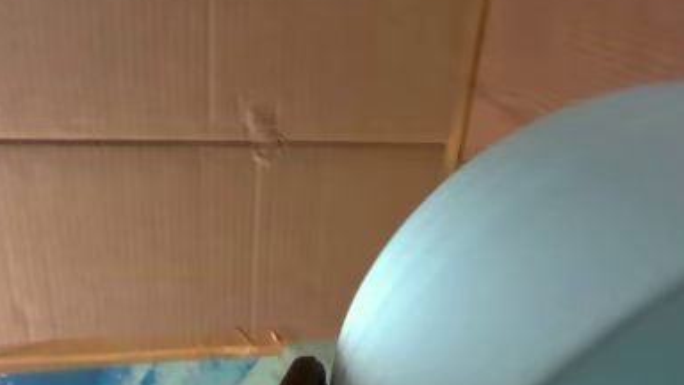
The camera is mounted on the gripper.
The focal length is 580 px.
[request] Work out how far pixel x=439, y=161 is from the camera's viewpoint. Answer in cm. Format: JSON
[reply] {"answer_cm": 52.9}
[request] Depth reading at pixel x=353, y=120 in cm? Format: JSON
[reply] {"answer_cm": 49.5}
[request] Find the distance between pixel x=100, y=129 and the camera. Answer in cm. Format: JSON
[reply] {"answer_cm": 45.3}
